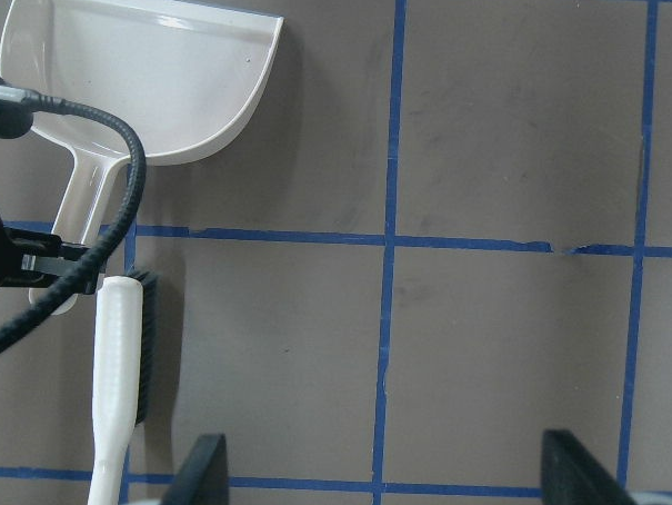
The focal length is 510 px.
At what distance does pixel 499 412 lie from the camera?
48.9cm

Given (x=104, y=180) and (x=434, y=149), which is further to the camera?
(x=434, y=149)

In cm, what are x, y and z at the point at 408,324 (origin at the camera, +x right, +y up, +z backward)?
(6.9, -6.8, -48.7)

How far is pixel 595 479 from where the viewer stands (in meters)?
0.115

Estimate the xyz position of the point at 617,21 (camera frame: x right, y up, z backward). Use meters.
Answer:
(0.261, 0.215, -0.470)

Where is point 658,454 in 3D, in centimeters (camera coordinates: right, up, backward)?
(31.2, -19.5, -48.7)

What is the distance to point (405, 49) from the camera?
475 mm

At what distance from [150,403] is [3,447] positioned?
151 mm

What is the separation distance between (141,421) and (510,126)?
17.39 inches

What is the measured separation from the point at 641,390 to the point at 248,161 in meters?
0.434

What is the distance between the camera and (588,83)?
1.553 ft

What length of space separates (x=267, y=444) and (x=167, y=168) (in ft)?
0.914

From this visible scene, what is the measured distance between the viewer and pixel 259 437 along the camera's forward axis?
1.622ft

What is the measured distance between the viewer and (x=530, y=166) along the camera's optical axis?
47.8 cm

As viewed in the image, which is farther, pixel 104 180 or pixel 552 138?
pixel 552 138

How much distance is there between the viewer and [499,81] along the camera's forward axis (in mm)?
475

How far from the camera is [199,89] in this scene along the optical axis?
479 millimetres

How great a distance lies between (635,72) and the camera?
47.2 centimetres

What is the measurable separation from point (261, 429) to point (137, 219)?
23.2 centimetres

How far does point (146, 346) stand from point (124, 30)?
0.291m
